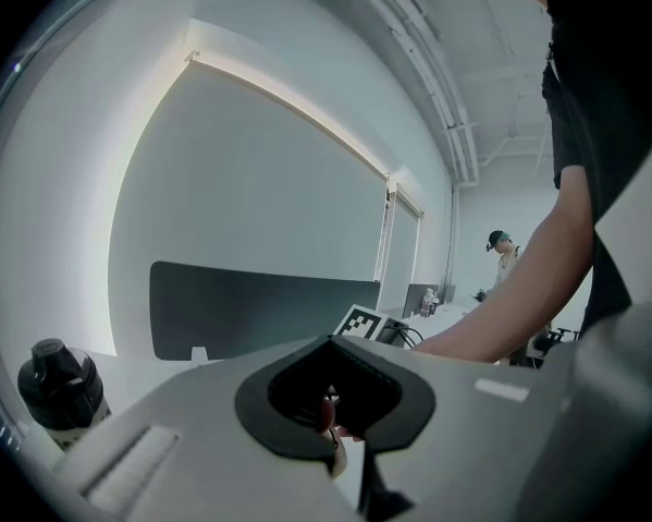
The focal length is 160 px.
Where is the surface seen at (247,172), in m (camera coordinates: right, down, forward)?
(-0.281, -0.312, 0.515)

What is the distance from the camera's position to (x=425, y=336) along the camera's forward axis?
0.73m

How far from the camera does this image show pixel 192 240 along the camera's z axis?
1.418 ft

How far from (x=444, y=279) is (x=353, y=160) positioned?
228.7cm

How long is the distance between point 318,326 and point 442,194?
2310mm

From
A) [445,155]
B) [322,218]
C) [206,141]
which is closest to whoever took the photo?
[206,141]

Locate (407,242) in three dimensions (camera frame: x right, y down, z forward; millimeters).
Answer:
(764, -174, 1431)

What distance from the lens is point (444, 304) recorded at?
5.979 feet

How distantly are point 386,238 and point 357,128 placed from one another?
76.4cm

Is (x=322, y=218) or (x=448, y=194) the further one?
(x=448, y=194)

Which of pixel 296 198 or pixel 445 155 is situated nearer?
pixel 296 198

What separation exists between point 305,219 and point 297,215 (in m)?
0.04

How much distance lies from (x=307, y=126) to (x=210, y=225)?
0.60 metres

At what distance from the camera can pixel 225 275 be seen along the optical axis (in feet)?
1.14

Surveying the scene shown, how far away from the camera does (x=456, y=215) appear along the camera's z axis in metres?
2.23

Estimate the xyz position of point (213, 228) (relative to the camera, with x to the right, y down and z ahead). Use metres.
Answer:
(-0.362, -0.104, 0.471)

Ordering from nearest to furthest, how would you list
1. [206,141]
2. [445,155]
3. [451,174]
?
[206,141] → [445,155] → [451,174]

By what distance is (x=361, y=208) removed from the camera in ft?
3.04

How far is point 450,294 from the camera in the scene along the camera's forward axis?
2.10 meters

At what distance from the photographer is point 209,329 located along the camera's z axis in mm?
332

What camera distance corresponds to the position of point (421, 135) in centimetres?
128.6

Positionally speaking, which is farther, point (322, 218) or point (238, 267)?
point (322, 218)

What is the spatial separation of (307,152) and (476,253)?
2842mm
